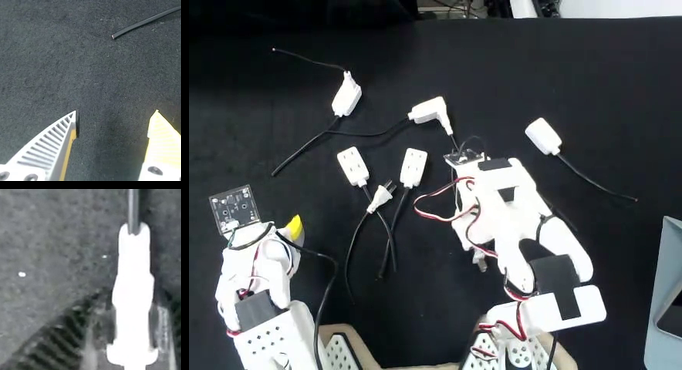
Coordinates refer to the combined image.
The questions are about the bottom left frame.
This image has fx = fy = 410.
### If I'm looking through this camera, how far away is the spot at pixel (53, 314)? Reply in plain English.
13.9 cm, roughly.

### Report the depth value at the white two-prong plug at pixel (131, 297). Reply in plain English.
It's roughly 11.3 cm from the lens.

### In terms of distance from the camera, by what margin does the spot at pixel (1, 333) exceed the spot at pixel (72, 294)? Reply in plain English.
About 2.4 cm.

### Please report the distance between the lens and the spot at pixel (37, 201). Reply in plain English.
Around 10.5 cm.

